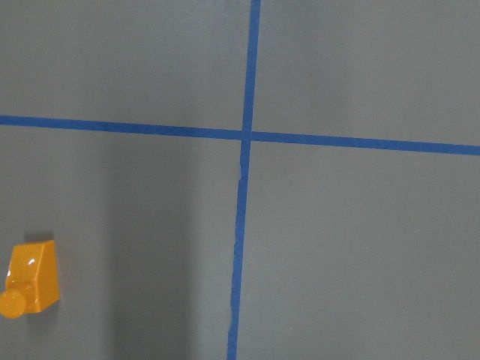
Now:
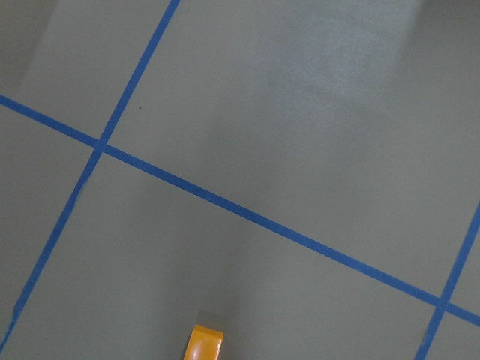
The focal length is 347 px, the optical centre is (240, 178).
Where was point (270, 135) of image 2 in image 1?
[23, 37]
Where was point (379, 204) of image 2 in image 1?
[154, 63]
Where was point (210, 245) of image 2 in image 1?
[8, 167]
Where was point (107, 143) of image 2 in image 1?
out of view
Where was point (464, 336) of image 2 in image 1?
[277, 157]
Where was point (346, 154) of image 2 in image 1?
[103, 26]
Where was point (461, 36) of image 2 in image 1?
out of view
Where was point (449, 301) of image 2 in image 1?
[252, 130]
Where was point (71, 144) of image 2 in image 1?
out of view
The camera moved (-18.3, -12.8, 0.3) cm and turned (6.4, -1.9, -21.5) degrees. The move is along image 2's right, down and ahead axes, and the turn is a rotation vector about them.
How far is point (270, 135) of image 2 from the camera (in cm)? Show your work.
Match in image 1: (23, 37)
Lens distortion: small
Corrected for the turn = (23, 37) rotated by (-6.4, 1.9, 21.5) degrees = (103, 19)
Parallax in x = 103 - 270 = -167 px
Pixels from centre = 103 - 240 = -137 px
Depth = (focal length * move right - pixels from centre * move ahead) / parallax = (347 * (-18.3) - (-137) * 0.3) / (-167) = (-6350.1 - (-41.1)) / (-167) = -6309 / (-167) = 37.8 cm
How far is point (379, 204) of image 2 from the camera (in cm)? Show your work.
Match in image 1: (154, 63)
Lens distortion: small
Corrected for the turn = (154, 63) rotated by (-6.4, 1.9, 21.5) degrees = (208, 84)
Parallax in x = 208 - 379 = -171 px
Pixels from centre = 208 - 240 = -32 px
Depth = (focal length * move right - pixels from centre * move ahead) / parallax = (347 * (-18.3) - (-32) * 0.3) / (-171) = (-6350.1 - (-9.6)) / (-171) = -6340.5 / (-171) = 37.1 cm
